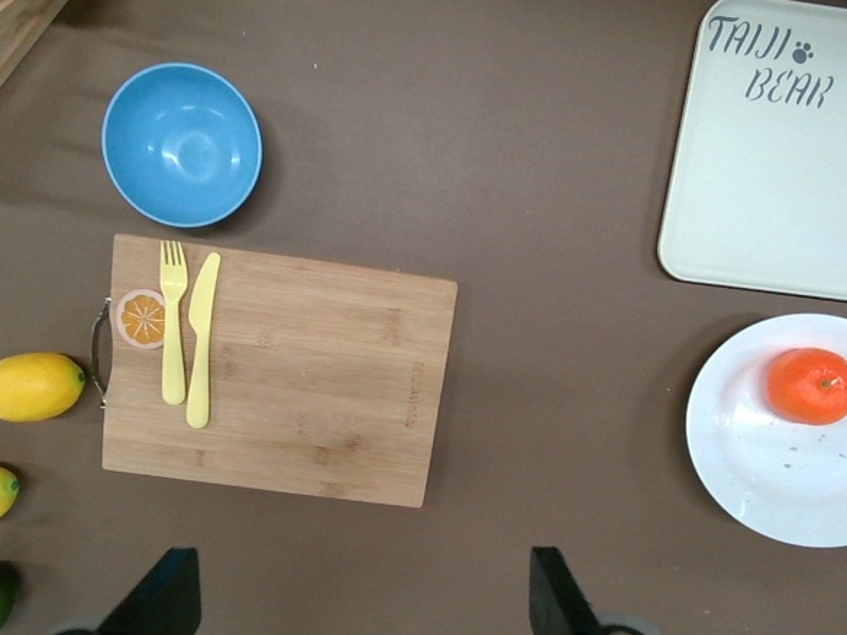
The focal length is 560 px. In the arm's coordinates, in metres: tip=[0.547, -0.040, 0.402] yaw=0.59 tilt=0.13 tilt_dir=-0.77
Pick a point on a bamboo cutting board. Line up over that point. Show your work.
Bamboo cutting board: pixel (330, 352)
Going straight down, the gripper lands at: (380, 327)
Error right in the image ≈ -0.049 m
Error up in the image ≈ -0.023 m
Image right, in the arm's axes = (cos(yaw), sin(yaw)) = (cos(0.59), sin(0.59)) = (0.831, 0.556)
Image up, in the arm's axes = (-sin(yaw), cos(yaw)) = (-0.556, 0.831)
Move = error right × image right + error up × image up = -0.049 × (0.831, 0.556) + (-0.023) × (-0.556, 0.831) = (-0.028, -0.046) m
Target = tip + move = (0.547, -0.040) + (-0.028, -0.046) = (0.519, -0.086) m
Distance to move = √((-0.028)² + (-0.046)²) = 0.054 m
Already lined up (within 0.02 m)? 0.054 ≥ 0.02, so no
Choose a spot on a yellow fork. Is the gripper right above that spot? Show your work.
Yellow fork: pixel (173, 268)
Going straight down, the gripper lands at: (380, 327)
Error right in the image ≈ -0.195 m
Error up in the image ≈ 0.062 m
Image right, in the arm's axes = (cos(yaw), sin(yaw)) = (cos(0.59), sin(0.59)) = (0.831, 0.556)
Image up, in the arm's axes = (-sin(yaw), cos(yaw)) = (-0.556, 0.831)
Move = error right × image right + error up × image up = -0.195 × (0.831, 0.556) + 0.062 × (-0.556, 0.831) = (-0.197, -0.057) m
Target = tip + move = (0.547, -0.040) + (-0.197, -0.057) = (0.350, -0.097) m
Distance to move = √((-0.197)² + (-0.057)²) = 0.205 m
Lined up (within 0.02 m)? 0.205 ≥ 0.02, so no
